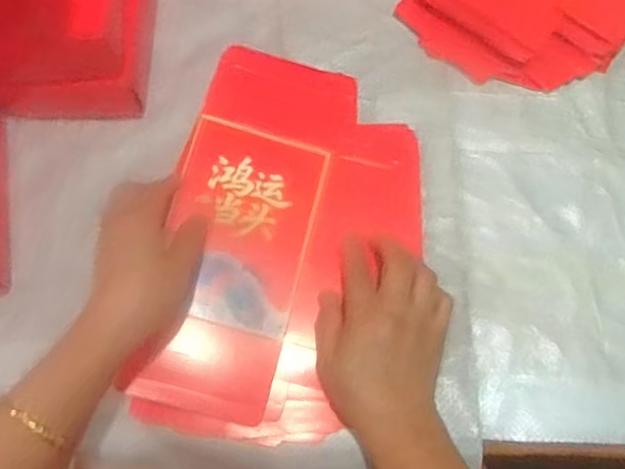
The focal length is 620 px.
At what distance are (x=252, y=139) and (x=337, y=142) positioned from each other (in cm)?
7.6

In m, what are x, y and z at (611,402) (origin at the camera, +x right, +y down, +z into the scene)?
(0.232, 0.130, 0.489)

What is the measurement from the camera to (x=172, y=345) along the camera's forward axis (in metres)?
0.49

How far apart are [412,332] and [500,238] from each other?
0.439 feet

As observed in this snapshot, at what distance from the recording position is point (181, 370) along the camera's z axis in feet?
1.61

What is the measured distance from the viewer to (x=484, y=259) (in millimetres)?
529

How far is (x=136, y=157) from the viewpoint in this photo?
0.57 m

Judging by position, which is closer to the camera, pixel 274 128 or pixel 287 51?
pixel 274 128

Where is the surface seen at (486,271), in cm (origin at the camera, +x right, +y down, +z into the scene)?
(14.5, 3.1, 52.4)

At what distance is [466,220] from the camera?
54.4 cm

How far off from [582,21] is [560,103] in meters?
0.08

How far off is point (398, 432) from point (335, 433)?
72 mm

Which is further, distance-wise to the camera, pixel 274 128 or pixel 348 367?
pixel 274 128

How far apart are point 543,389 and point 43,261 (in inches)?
16.94

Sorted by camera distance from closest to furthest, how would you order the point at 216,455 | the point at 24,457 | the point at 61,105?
the point at 24,457 < the point at 216,455 < the point at 61,105

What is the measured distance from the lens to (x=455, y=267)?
52.4cm

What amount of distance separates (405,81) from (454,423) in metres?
0.31

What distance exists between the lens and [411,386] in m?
0.46

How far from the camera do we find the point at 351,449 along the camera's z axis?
49.1 centimetres

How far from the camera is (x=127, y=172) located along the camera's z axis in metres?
0.57

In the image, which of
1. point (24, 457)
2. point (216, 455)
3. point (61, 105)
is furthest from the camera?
point (61, 105)

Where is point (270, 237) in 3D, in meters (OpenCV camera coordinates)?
(-0.035, 0.003, 0.519)

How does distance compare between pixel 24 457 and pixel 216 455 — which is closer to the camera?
pixel 24 457
